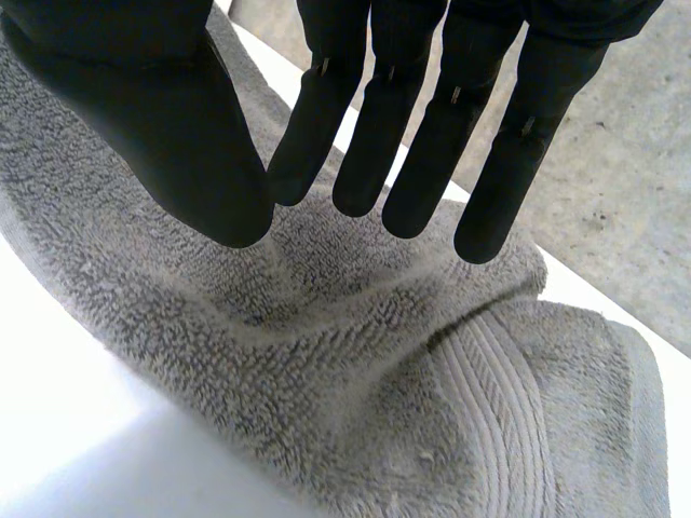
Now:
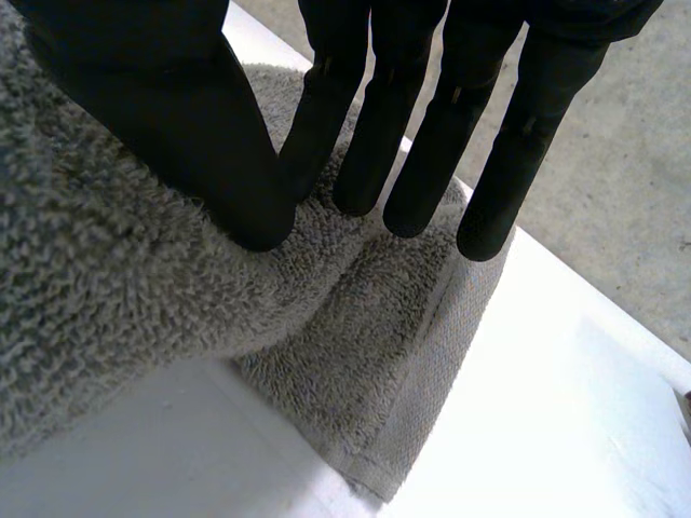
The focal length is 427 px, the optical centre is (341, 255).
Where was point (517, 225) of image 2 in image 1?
[585, 280]
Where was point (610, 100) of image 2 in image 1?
[686, 153]
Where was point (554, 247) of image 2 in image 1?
[628, 305]
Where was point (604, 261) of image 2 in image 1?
[687, 322]
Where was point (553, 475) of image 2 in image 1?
out of view
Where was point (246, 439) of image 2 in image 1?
out of view
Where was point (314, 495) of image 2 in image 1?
out of view
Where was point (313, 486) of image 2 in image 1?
out of view
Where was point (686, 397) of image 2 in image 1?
out of view
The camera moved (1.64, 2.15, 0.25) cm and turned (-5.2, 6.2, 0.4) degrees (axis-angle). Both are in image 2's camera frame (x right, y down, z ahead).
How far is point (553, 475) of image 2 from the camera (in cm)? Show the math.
Match in image 1: out of view, so can't triangulate
Depth by eye ≈ 19.4 cm
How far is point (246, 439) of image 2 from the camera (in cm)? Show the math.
Match in image 1: out of view, so can't triangulate
Depth by eye ≈ 12.5 cm
